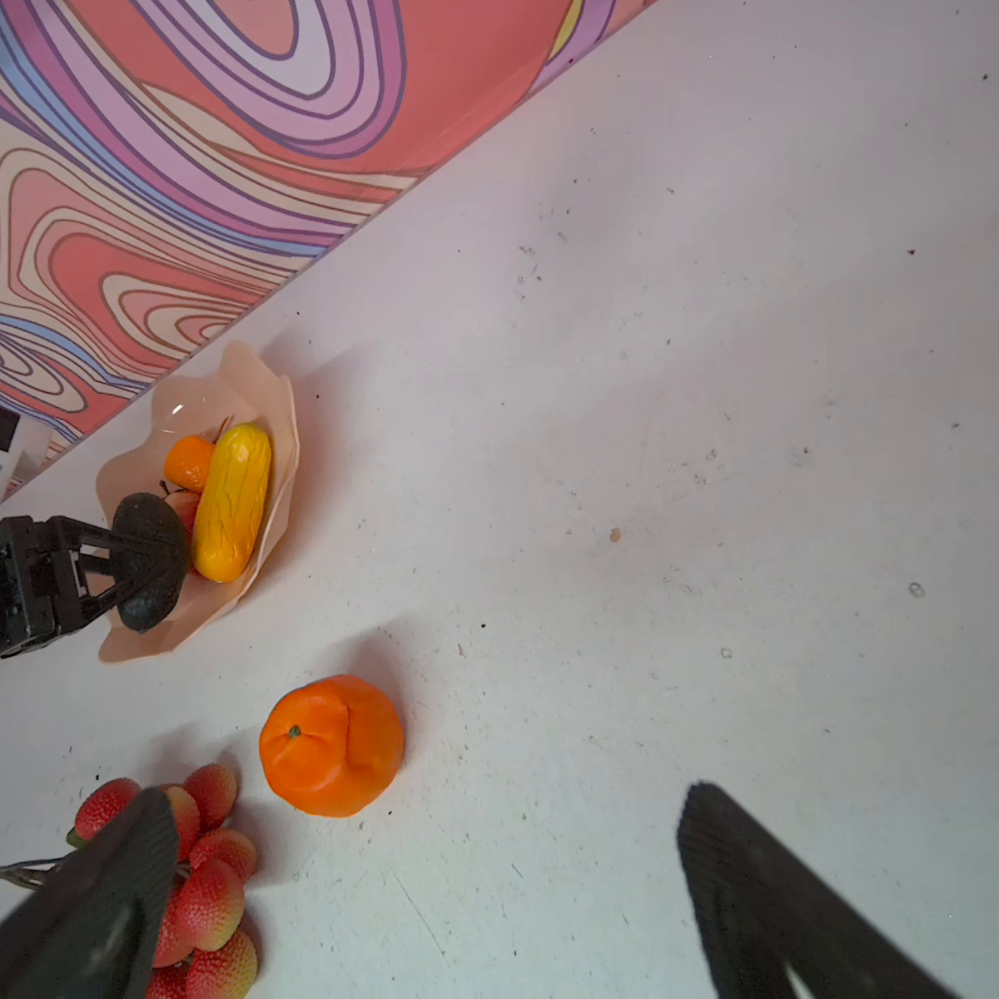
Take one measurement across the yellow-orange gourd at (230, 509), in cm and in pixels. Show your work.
Real size ≈ 12.0 cm
Edges: (214, 580), (250, 424)
Size in the image = √((250 - 214)² + (580 - 424)²) = 160 px
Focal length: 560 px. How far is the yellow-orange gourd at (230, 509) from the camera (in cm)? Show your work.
Distance from the camera = focal length × real size / size in the image = 560 × 12.0 / 160 = 42.0 cm
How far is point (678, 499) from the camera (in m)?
0.30
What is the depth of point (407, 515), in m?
0.40
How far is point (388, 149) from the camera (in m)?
0.54
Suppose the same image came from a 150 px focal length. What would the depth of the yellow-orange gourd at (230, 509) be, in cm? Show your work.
Distance from the camera = focal length × real size / size in the image = 150 × 12.0 / 160 = 11.2 cm
